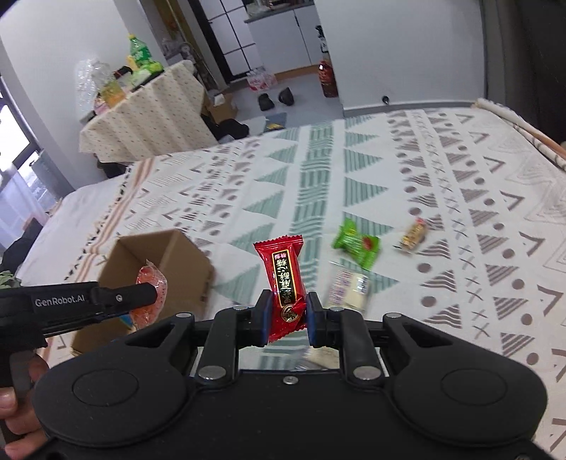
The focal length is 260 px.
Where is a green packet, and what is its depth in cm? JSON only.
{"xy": [355, 242], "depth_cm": 31.7}
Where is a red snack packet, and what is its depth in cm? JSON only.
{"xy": [284, 272], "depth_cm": 13.8}
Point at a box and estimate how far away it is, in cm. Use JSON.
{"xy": [184, 262], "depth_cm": 30.8}
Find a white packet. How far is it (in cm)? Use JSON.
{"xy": [348, 287], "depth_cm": 27.5}
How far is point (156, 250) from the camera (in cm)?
35.5
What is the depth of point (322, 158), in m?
0.50
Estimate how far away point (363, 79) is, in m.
1.29
